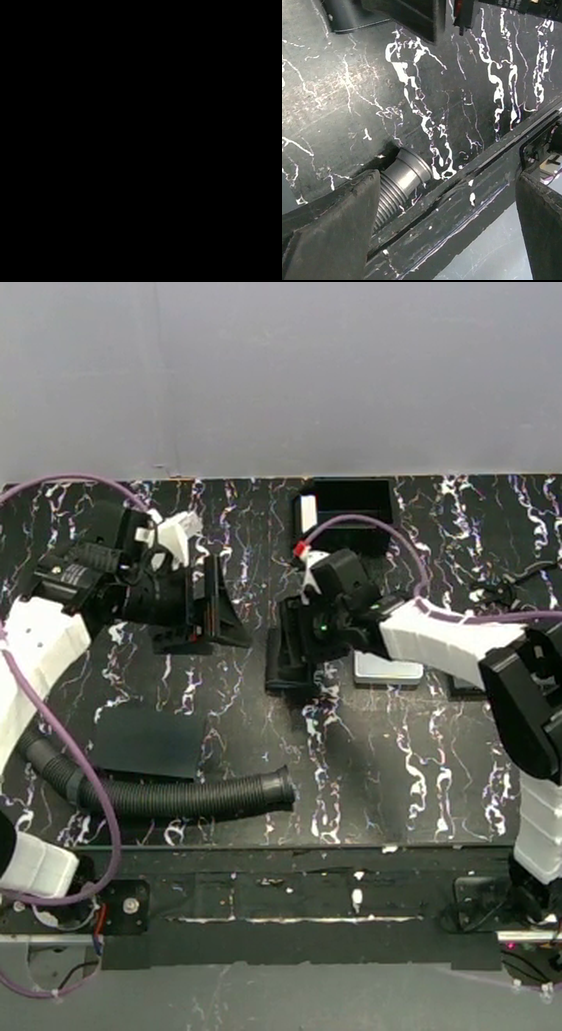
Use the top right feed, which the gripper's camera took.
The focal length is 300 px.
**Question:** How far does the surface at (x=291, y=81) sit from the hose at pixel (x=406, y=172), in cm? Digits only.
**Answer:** 15.2

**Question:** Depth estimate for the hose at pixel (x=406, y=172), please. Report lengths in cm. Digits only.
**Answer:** 35.3

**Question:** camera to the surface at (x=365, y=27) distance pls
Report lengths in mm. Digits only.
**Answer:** 320

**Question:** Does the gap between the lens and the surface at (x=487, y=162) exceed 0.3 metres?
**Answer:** Yep

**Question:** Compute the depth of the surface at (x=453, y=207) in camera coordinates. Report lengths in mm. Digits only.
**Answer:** 486

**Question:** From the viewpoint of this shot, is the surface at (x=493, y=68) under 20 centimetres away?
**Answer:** Nope

